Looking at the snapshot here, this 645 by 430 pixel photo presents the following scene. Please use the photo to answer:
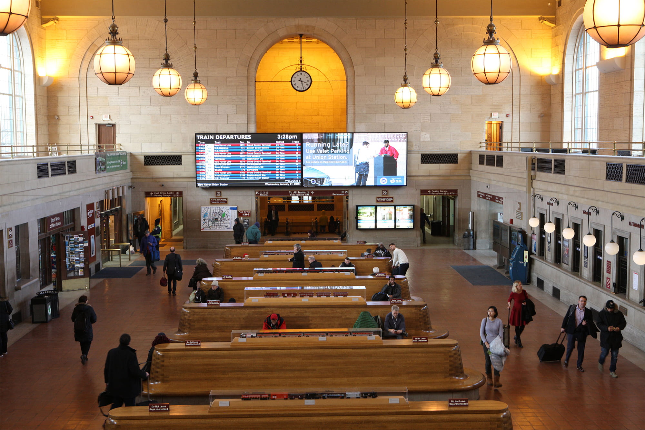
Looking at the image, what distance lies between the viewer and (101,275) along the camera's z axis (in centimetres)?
1889

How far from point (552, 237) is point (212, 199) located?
13.1m

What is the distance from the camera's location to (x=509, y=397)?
9258mm

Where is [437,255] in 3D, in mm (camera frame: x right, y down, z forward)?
(4277, 1519, 22344)

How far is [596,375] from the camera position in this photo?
10.2 metres

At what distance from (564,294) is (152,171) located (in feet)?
52.8

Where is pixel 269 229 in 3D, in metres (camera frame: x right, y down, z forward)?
(-2.48, 0.69, 28.02)

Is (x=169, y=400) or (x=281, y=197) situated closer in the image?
(x=169, y=400)

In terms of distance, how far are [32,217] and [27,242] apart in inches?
24.7

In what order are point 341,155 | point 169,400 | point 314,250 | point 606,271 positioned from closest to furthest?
1. point 169,400
2. point 606,271
3. point 314,250
4. point 341,155

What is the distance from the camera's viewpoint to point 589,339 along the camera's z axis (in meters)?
12.3

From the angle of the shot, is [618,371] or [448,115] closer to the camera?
[618,371]

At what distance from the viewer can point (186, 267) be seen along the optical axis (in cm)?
2016

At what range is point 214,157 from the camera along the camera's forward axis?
23.3 m

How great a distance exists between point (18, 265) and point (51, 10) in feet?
42.2

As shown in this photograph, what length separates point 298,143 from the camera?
2317 cm

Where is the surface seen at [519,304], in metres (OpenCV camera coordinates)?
(3.80, 1.72, 11.62)

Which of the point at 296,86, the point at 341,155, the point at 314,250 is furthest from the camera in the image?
the point at 296,86

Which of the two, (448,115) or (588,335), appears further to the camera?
(448,115)

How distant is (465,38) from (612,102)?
6.92 metres

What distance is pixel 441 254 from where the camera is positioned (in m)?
22.6

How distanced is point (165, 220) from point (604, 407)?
73.4 feet

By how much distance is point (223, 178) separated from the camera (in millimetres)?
23422
